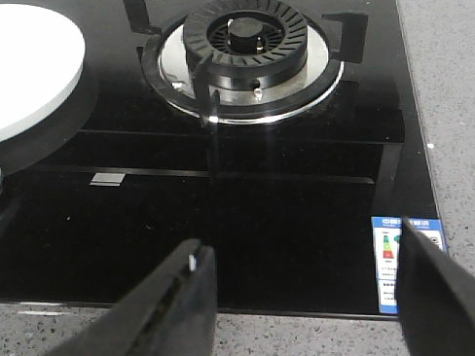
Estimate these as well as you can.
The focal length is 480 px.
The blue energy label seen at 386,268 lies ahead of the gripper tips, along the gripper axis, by 15 cm.
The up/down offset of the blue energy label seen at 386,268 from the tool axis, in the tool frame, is 11 cm down.
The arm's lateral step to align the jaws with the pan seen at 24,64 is 24 cm left.
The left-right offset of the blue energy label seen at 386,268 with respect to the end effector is 5 cm right.
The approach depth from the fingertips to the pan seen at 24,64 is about 32 cm.
